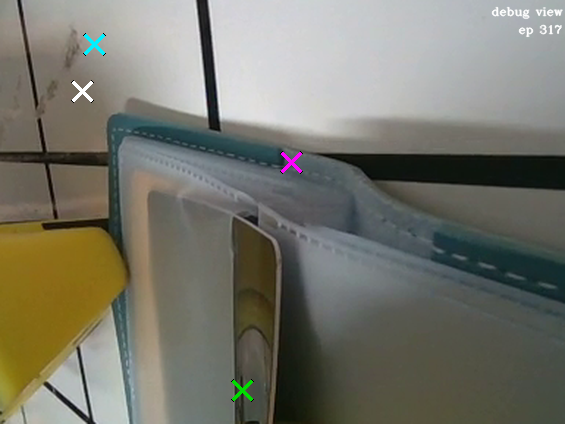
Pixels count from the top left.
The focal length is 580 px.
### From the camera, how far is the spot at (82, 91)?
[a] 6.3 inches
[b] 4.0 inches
[a] 6.3 inches

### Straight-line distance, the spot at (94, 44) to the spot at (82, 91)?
0.6 inches.

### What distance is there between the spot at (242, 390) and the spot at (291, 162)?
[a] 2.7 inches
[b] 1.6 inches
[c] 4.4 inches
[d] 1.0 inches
[b] 1.6 inches

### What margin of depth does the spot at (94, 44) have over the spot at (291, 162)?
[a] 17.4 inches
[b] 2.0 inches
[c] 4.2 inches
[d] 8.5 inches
[b] 2.0 inches

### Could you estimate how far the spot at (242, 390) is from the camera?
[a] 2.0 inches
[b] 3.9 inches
[b] 3.9 inches

